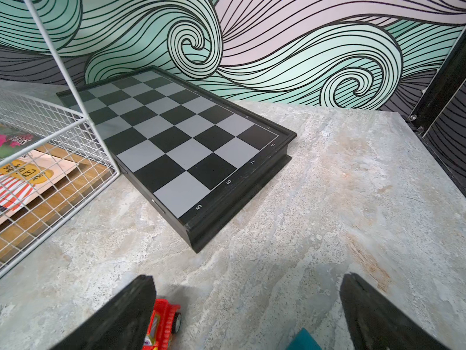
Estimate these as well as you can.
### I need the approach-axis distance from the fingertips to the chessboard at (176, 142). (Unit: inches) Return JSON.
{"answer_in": 7.4}

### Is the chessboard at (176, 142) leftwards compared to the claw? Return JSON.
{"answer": true}

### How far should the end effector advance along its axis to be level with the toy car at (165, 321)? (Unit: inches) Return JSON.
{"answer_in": 0.9}

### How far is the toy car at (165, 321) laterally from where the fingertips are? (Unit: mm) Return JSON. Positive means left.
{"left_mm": 58}

